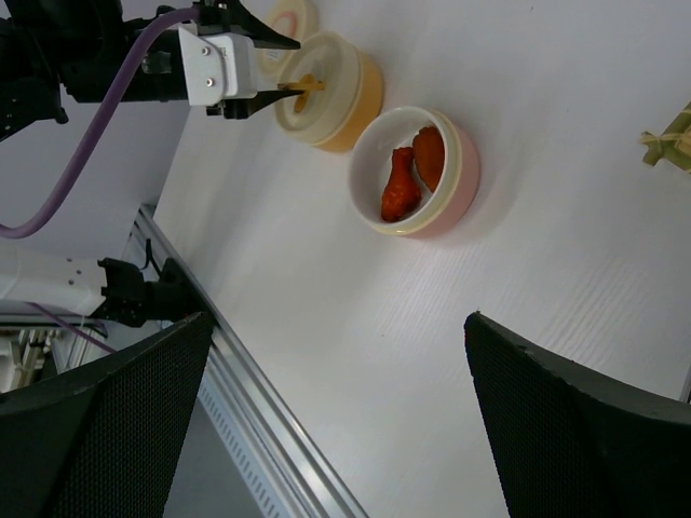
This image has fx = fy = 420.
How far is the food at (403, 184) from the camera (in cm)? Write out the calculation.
Actual span ≈ 2.8 cm
Edges: (388, 183), (418, 186)
Span in pixels = √((418 - 388)² + (186 - 183)²) = 30 px
Distance from the camera = focal length × actual span / span in pixels = 420 × 2.8 / 30 = 39.2 cm
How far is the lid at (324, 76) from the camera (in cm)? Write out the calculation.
Actual span ≈ 10.8 cm
Edges: (290, 134), (346, 41)
Span in pixels = √((346 - 290)² + (134 - 41)²) = 109 px
Distance from the camera = focal length × actual span / span in pixels = 420 × 10.8 / 109 = 41.6 cm
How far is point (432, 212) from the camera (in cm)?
35.2
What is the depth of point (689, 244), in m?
0.27
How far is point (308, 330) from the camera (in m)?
0.50
